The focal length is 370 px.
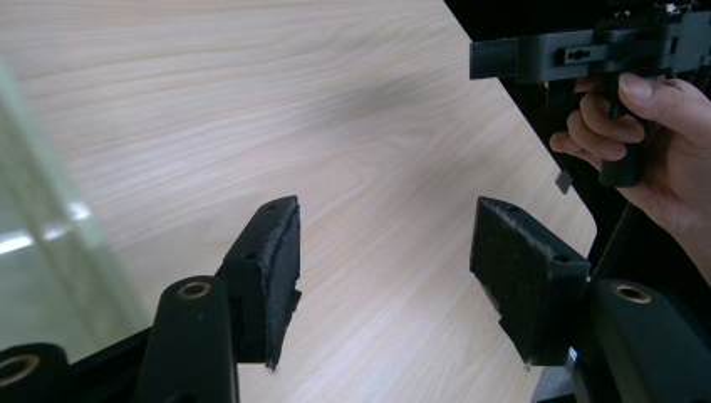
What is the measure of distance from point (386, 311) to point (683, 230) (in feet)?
0.703

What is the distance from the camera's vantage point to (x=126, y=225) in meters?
0.188

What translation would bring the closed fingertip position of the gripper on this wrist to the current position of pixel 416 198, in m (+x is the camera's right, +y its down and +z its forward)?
(0.044, -0.010, 0.208)

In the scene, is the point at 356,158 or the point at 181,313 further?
the point at 356,158

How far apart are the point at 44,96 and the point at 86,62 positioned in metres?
0.032

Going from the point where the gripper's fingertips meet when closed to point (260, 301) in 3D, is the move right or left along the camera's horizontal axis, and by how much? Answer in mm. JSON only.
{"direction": "left", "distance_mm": 28}

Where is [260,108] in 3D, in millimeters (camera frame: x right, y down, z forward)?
(-69, -68, 265)

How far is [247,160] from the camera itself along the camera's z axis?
0.794 ft

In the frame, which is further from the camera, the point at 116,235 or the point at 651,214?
the point at 651,214

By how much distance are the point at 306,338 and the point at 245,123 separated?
0.148 meters

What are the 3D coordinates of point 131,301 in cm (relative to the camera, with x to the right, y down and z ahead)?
(-11.0, 4.9, 17.7)

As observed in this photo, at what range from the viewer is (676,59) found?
189mm

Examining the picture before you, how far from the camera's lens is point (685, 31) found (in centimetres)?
18.4

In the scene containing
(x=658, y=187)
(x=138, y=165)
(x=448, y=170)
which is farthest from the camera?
(x=448, y=170)

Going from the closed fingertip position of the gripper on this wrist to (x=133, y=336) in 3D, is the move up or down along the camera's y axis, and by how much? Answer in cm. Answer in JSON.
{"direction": "down", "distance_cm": 1.7}

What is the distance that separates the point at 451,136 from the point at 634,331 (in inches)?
13.92

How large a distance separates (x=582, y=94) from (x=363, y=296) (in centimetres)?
21.2

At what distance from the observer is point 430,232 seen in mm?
314

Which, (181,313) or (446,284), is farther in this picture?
(446,284)

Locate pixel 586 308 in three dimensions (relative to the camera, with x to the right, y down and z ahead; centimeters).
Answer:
(4.3, 2.0, 6.8)

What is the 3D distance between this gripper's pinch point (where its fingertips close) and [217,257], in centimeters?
13.2

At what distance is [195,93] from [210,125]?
25mm

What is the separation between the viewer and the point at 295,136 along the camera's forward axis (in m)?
0.273

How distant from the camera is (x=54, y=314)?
15.8 cm

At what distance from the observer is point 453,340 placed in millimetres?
281

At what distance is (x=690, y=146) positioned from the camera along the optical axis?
0.225m

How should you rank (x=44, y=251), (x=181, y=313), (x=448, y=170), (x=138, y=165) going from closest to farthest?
(x=181, y=313) → (x=44, y=251) → (x=138, y=165) → (x=448, y=170)
